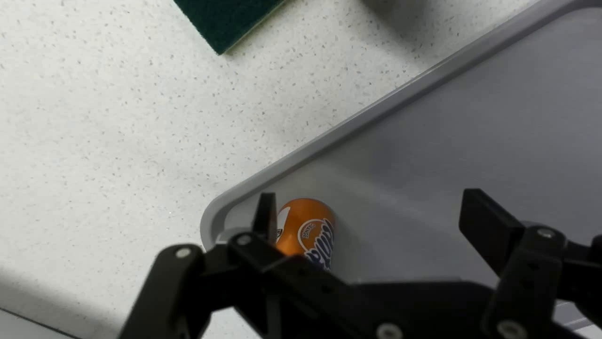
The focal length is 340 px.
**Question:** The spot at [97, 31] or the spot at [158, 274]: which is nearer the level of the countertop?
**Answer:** spot at [97, 31]

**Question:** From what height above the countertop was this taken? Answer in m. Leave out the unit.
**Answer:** 0.285

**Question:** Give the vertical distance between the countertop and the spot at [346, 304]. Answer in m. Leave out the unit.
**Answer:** 0.228

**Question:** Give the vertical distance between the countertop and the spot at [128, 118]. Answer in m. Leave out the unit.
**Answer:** 0.000

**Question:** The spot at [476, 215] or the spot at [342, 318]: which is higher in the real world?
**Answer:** spot at [342, 318]

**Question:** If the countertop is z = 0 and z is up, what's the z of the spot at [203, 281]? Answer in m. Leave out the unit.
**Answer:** 0.209

